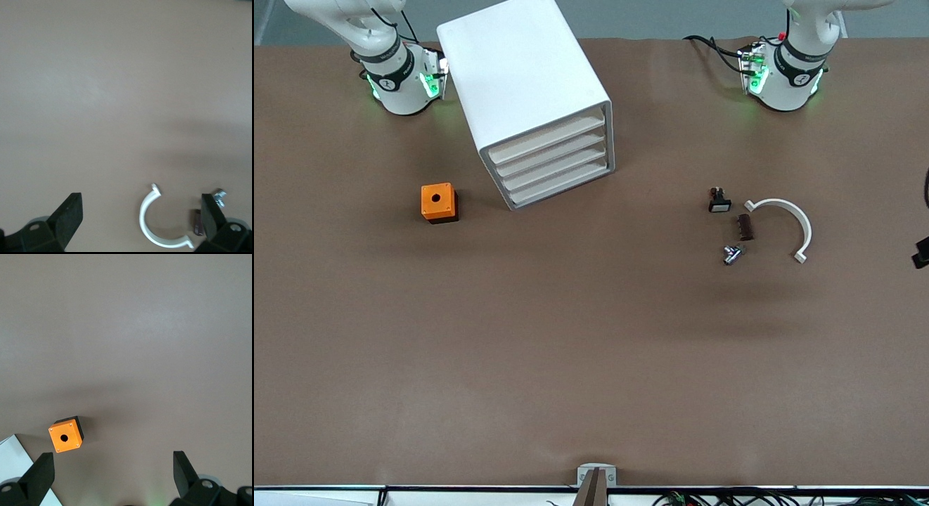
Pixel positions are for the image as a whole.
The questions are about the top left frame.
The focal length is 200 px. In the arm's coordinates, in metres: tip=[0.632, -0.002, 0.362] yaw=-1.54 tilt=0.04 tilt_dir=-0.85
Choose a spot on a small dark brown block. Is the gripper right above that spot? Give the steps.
Small dark brown block: pixel (198, 226)
Going straight down, the gripper lands at: (146, 143)
Error right in the image ≈ 0.130 m
Error up in the image ≈ -0.222 m
Image right, in the arm's axes = (cos(yaw), sin(yaw)) = (cos(-1.54), sin(-1.54)) = (0.031, -1.000)
Image up, in the arm's axes = (-sin(yaw), cos(yaw)) = (1.000, 0.031)
Move = error right * image right + error up * image up = 0.130 * (0.031, -1.000) + (-0.222) * (1.000, 0.031) = (-0.218, -0.137) m
New position = tip + move = (0.632, -0.002) + (-0.218, -0.137) = (0.414, -0.139) m
Length of the move = sqrt((-0.218)^2 + (-0.137)^2) = 0.257 m
Lined up (within 0.02 m)? 0.257 >= 0.02, so no
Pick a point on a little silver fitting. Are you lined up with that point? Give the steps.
Little silver fitting: pixel (220, 195)
Going straight down, the gripper lands at: (146, 143)
Error right in the image ≈ 0.189 m
Error up in the image ≈ -0.141 m
Image right, in the arm's axes = (cos(yaw), sin(yaw)) = (cos(-1.54), sin(-1.54)) = (0.031, -1.000)
Image up, in the arm's axes = (-sin(yaw), cos(yaw)) = (1.000, 0.031)
Move = error right * image right + error up * image up = 0.189 * (0.031, -1.000) + (-0.141) * (1.000, 0.031) = (-0.135, -0.193) m
New position = tip + move = (0.632, -0.002) + (-0.135, -0.193) = (0.497, -0.195) m
Length of the move = sqrt((-0.135)^2 + (-0.193)^2) = 0.236 m
Lined up (within 0.02 m)? 0.236 >= 0.02, so no
